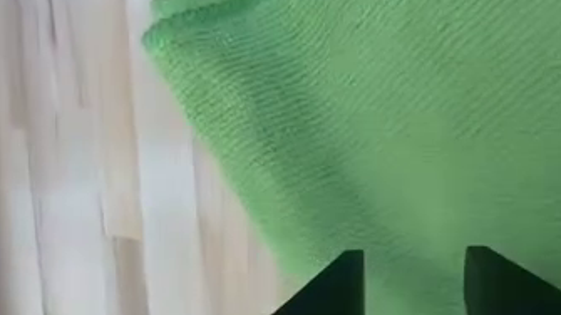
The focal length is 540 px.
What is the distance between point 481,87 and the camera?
0.372ft

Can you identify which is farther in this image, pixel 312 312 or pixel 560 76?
pixel 560 76

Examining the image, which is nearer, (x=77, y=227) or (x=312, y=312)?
(x=312, y=312)

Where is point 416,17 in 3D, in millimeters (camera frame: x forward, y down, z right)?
(124, -33, 32)

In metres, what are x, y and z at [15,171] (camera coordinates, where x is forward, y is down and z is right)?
(0.369, 0.010, -0.164)

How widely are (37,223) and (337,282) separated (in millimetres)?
301

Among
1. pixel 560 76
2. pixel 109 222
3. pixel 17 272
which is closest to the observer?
pixel 560 76

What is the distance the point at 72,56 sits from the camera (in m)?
0.292

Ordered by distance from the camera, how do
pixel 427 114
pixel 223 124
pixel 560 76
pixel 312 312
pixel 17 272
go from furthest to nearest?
1. pixel 17 272
2. pixel 223 124
3. pixel 427 114
4. pixel 560 76
5. pixel 312 312

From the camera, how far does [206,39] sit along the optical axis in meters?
0.158

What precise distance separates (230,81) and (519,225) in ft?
0.281

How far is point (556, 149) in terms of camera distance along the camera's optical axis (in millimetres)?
102

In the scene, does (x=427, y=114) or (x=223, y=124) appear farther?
(x=223, y=124)

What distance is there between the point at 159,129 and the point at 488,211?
0.152 m

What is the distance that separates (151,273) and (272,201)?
11.5 centimetres

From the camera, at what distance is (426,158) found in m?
0.124

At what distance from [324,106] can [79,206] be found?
0.196 metres

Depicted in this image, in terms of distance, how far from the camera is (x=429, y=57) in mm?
122

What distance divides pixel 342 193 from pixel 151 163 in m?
0.121

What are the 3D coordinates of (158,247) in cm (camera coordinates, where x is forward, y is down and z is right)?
(23.9, 3.8, -5.1)

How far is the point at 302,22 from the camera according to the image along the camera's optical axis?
0.148 meters

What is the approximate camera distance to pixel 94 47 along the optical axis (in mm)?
274

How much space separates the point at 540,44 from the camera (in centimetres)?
10.4
